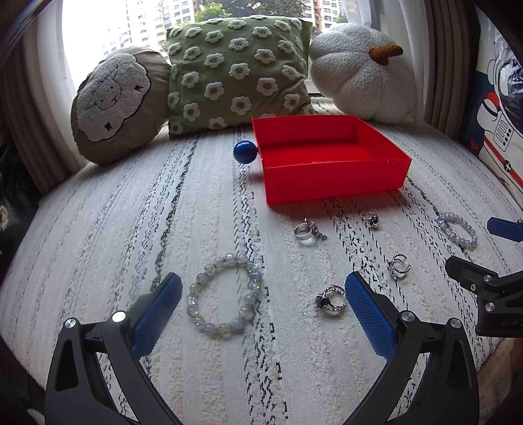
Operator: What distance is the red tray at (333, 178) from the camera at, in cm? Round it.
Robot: 21 cm, roughly.
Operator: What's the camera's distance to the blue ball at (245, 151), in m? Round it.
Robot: About 0.26 m.
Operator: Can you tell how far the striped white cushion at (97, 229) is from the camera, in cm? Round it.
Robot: The striped white cushion at (97, 229) sits about 24 cm away.
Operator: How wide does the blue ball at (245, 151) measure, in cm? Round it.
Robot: Probably around 3 cm.
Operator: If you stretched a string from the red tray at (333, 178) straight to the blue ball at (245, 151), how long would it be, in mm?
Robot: Roughly 122 mm in a straight line.
